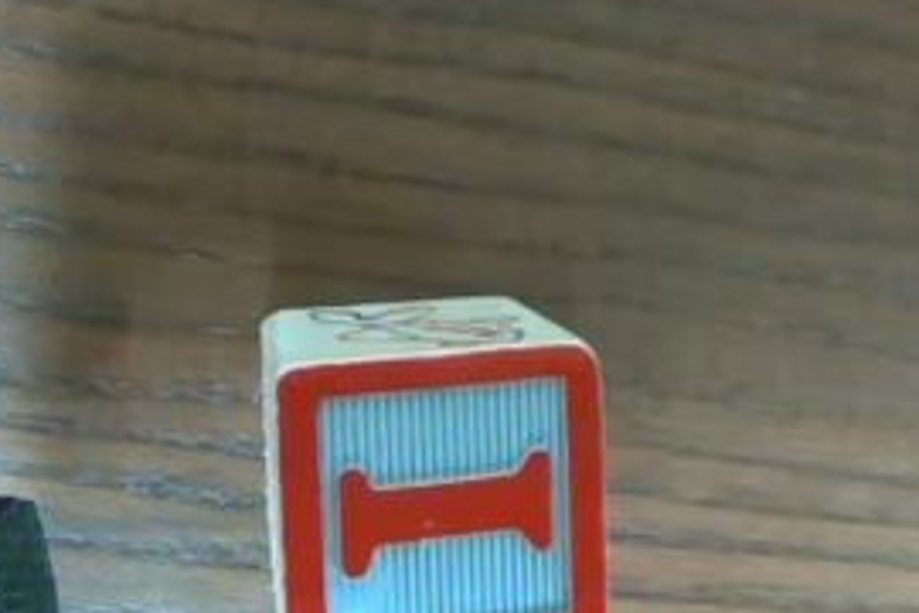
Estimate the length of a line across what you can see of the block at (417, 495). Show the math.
Real size ≈ 3.0 cm
Endpoints: (272, 505), (605, 484)
Size in the image = √((605 − 272)² + (505 − 484)²) = 334 px
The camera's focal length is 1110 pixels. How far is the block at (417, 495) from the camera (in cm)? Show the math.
Distance = focal length × real size ÷ size in the image = 1110 × 3.0 ÷ 334 = 10.0 cm
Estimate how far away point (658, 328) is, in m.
0.136
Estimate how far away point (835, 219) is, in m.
0.142
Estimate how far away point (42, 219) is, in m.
0.119
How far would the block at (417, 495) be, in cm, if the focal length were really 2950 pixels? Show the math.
Distance = focal length × real size ÷ size in the image = 2950 × 3.0 ÷ 334 = 26.5 cm
